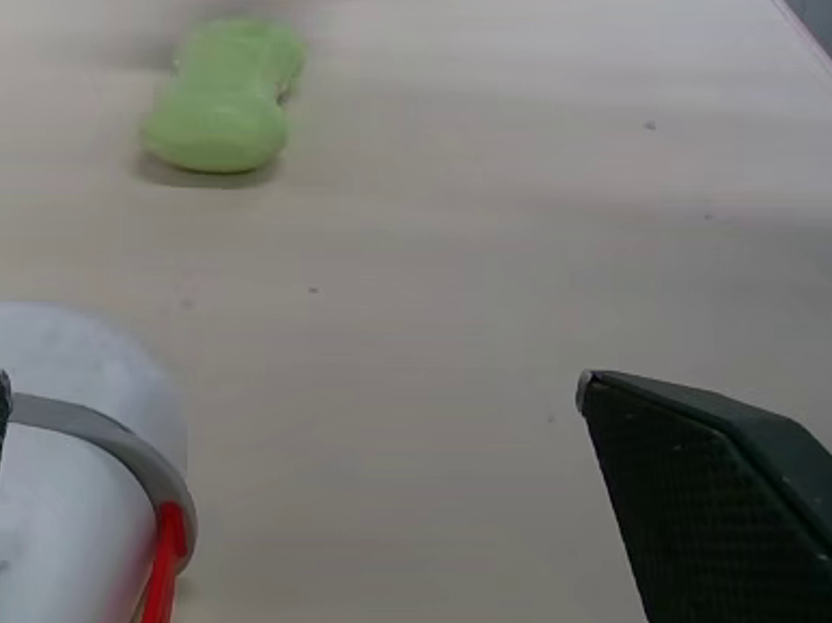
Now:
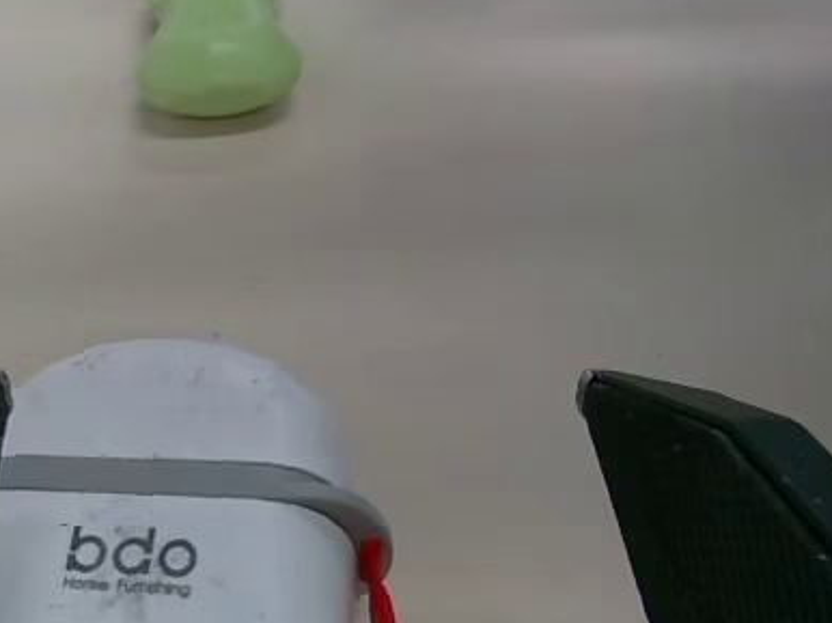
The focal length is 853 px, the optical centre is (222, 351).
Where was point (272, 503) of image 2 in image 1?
[75, 438]
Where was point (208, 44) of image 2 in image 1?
[204, 103]
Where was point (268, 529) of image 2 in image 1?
[61, 457]
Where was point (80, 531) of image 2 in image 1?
out of view
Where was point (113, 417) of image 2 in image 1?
out of view
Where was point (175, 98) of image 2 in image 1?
[169, 148]
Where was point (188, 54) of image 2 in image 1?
[185, 111]
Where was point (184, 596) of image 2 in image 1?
out of view
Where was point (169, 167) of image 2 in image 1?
[148, 205]
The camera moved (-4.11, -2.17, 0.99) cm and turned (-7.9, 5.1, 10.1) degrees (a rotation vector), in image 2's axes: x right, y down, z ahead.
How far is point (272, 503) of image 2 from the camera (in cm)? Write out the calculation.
In image 1: (75, 438)
Lens distortion: small
Corrected for the turn = (75, 438) rotated by (7.9, -5.1, -10.1) degrees = (4, 353)
Parallax in x = 4 - 272 = -268 px
Pixels from centre = 4 - 222 = -218 px
Depth = (focal length * move right - pixels from centre * move ahead) / parallax = (853 * (-4.11) - (-218) * 0.99) / (-268) = (-3505.83 - (-215.82)) / (-268) = -3290.01 / (-268) = 12.3 cm
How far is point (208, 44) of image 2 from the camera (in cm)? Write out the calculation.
In image 1: (204, 103)
Lens distortion: small
Corrected for the turn = (204, 103) rotated by (7.9, -5.1, -10.1) degrees = (68, -18)
Parallax in x = 68 - 208 = -140 px
Pixels from centre = 68 - 222 = -154 px
Depth = (focal length * move right - pixels from centre * move ahead) / parallax = (853 * (-4.11) - (-154) * 0.99) / (-140) = (-3505.83 - (-152.46)) / (-140) = -3353.37 / (-140) = 24.0 cm
